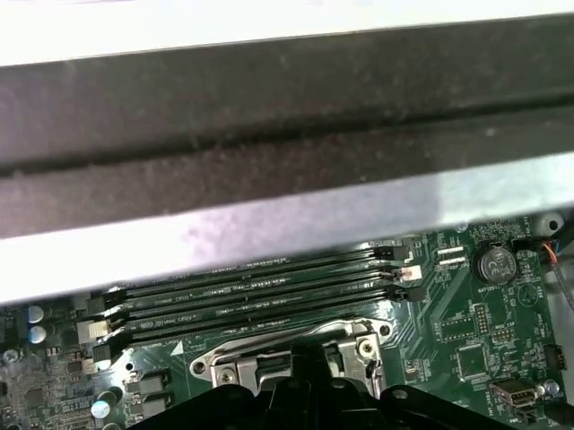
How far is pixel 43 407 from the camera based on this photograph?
6.36 inches

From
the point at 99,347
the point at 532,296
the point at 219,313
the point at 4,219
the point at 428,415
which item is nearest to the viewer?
the point at 4,219

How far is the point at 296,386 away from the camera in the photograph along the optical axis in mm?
104

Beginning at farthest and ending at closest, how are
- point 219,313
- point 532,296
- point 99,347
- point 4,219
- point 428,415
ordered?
point 532,296, point 219,313, point 99,347, point 428,415, point 4,219

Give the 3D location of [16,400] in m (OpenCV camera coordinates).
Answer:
(-0.124, 0.083, 0.161)

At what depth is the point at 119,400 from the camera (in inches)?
6.50

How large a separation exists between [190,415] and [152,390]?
0.275 feet

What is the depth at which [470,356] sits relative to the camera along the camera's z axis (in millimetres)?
187

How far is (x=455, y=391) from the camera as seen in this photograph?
0.606 feet

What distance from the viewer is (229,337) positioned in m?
0.17

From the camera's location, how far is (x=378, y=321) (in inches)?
7.13

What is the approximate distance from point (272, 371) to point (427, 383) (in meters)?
0.08

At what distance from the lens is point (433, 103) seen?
31mm

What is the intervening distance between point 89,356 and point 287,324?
95 millimetres

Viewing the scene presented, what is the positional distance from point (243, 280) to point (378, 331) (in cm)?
7.3

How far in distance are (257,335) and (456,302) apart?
0.11 m

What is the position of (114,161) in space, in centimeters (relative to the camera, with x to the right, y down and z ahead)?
(-1.4, -0.5, 2.9)

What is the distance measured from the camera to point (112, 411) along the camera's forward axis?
0.16 metres

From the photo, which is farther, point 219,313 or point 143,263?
point 219,313

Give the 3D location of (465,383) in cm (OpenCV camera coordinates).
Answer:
(9.5, 8.7, 18.6)

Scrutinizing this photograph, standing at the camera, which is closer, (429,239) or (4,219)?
(4,219)

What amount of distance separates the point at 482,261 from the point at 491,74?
0.586ft

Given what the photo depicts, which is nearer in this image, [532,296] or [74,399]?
[74,399]
